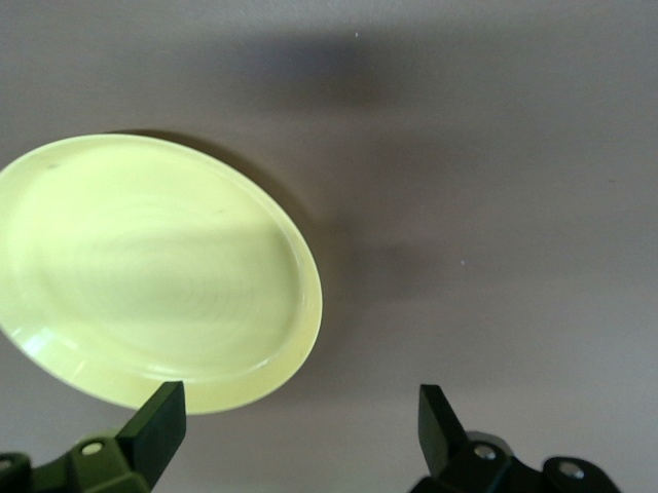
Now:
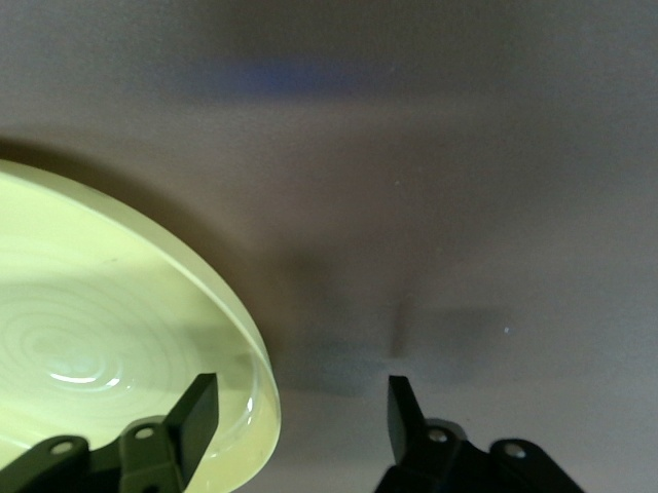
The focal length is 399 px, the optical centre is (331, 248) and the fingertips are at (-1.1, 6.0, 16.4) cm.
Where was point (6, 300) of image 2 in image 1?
[140, 240]
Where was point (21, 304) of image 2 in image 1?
[149, 243]
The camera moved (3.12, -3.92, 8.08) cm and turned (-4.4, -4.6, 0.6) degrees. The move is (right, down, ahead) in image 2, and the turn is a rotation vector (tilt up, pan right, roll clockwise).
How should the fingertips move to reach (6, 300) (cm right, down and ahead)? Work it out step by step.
Same point in image 1: (140, 240)
Lens distortion: small
Without the rotation = (140, 240) rotated by (4.4, 4.6, -0.6) degrees = (177, 212)
Disparity in x = 177 − 6 = 171 px
Pixels from centre = 177 − 331 = -154 px
Depth = (focal length × move right − pixels from centre × move ahead) / disparity = (399 × 3.12 − (-154) × 8.08) / 171 = (1244.88 − (-1244.32)) / 171 = 2489.2 / 171 = 14.6 cm
Right of the camera ≈ -12.1 cm
Down from the camera ≈ 1.9 cm
From the fingertips = (right, down, depth) − fingertips = (-12.1, 1.9, 14.6) − (-1.1, 6.0, 16.4) = (-11.0, -4.1, -1.8) cm
Between the fingers? no
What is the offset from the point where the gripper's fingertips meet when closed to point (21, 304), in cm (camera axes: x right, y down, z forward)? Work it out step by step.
Same point in image 1: (149, 243)
Lens distortion: small
Without the rotation = (149, 243) rotated by (4.4, 4.6, -0.6) degrees = (186, 215)
Disparity in x = 186 − 21 = 165 px
Pixels from centre = 186 − 331 = -145 px
Depth = (focal length × move right − pixels from centre × move ahead) / disparity = (399 × 3.12 − (-145) × 8.08) / 165 = (1244.88 − (-1171.6)) / 165 = 2416.48 / 165 = 14.6 cm
Right of the camera ≈ -11.5 cm
Down from the camera ≈ 2.1 cm
From the fingertips = (right, down, depth) − fingertips = (-11.5, 2.1, 14.6) − (-1.1, 6.0, 16.4) = (-10.4, -3.9, -1.8) cm
Between the fingers? no
